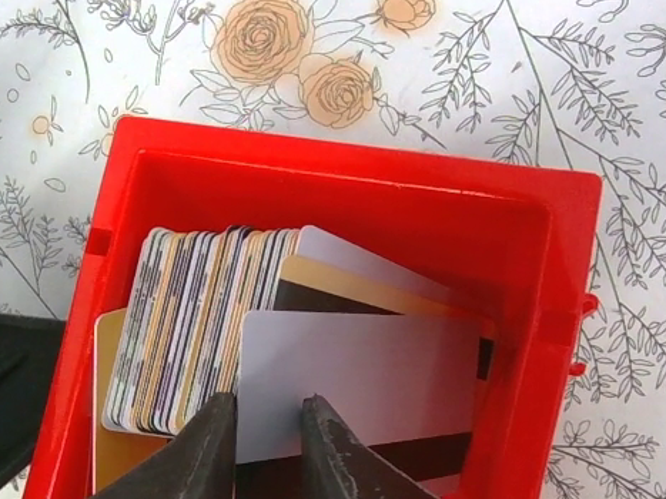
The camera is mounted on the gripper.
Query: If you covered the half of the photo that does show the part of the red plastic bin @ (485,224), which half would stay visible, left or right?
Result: left
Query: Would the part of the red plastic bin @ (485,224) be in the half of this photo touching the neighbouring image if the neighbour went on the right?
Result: yes
